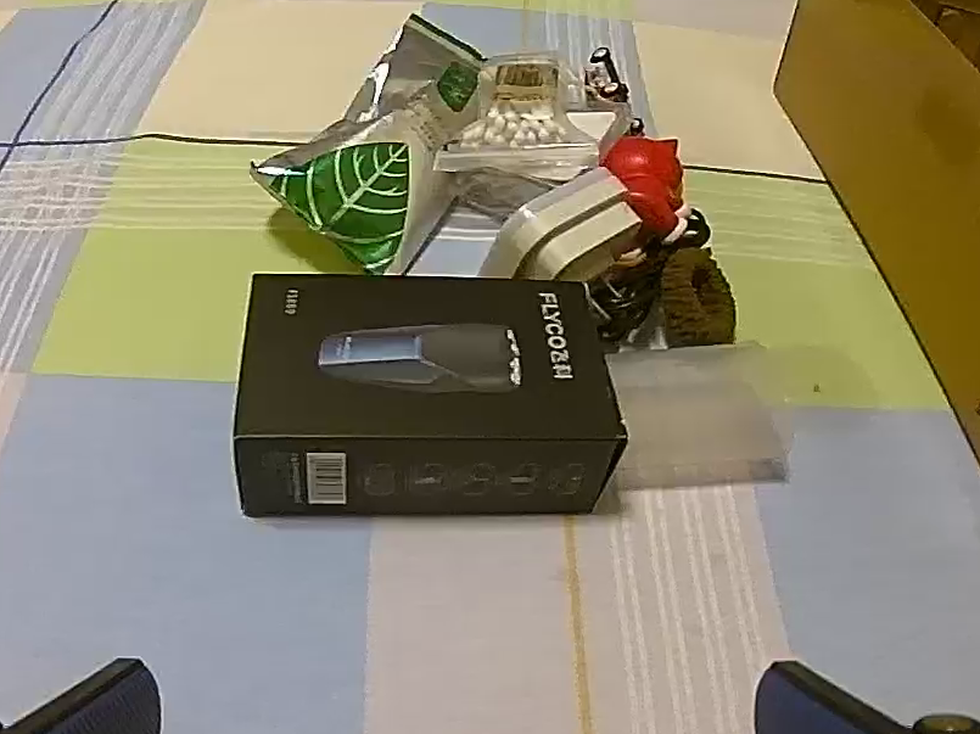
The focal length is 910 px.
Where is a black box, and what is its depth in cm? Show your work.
Location: (385, 394)
Opposite edges: (238, 395), (614, 395)
Size in pixels = 614 − 238 = 376 px
Real size ≈ 12.5 cm
Distance from the camera = focal length × real size / size in pixels = 910 × 12.5 / 376 = 30.3 cm
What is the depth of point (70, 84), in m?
0.488
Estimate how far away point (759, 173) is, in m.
0.487
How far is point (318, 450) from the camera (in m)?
0.288
